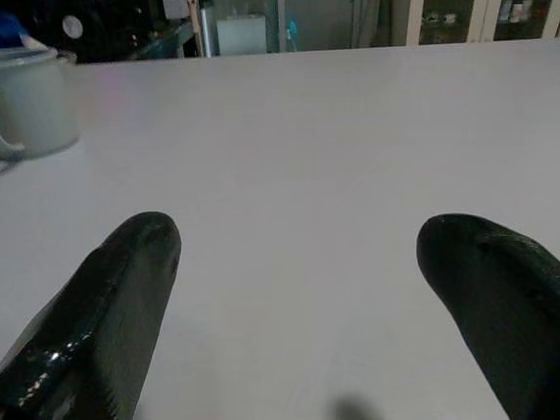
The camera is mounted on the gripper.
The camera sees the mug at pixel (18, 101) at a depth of 314 millimetres.
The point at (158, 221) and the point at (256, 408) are 84 millimetres apart.
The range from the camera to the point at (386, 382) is 145 millimetres.
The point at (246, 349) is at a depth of 159 millimetres.
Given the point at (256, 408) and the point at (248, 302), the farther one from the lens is the point at (248, 302).
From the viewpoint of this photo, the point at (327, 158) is 311 millimetres away.
